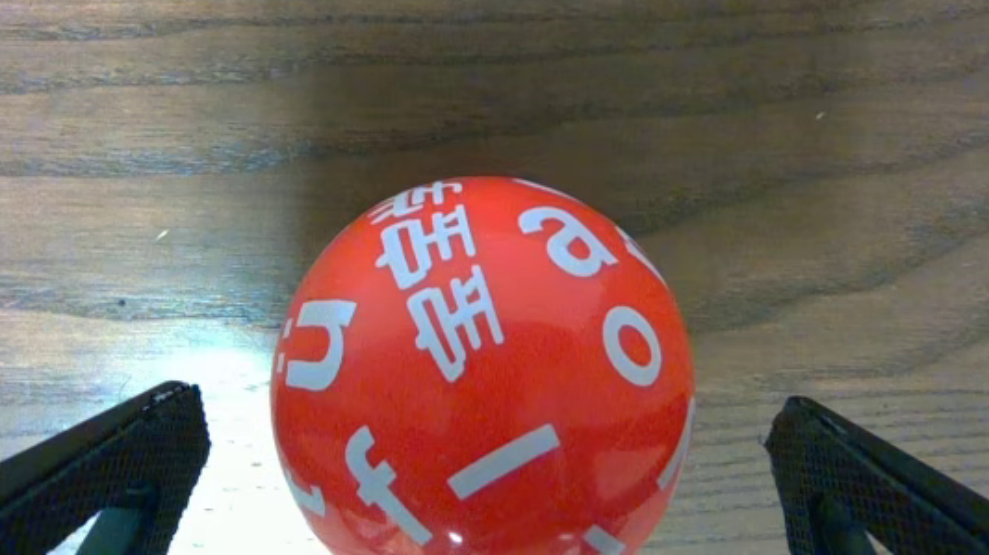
**Question:** I'm the arm. In my wrist camera, how far is the red ball above or below where I'm pointing?
**Answer:** Approximately 26 mm up.

